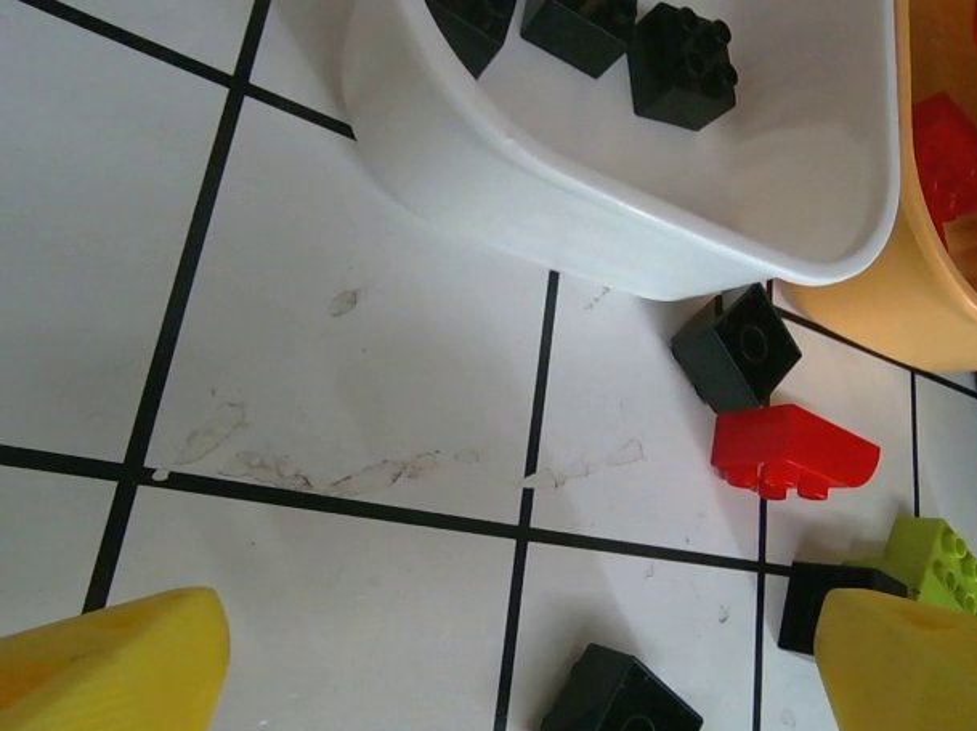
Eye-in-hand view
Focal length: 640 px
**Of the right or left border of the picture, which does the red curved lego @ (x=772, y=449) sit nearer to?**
right

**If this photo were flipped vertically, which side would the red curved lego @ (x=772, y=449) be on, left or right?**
right

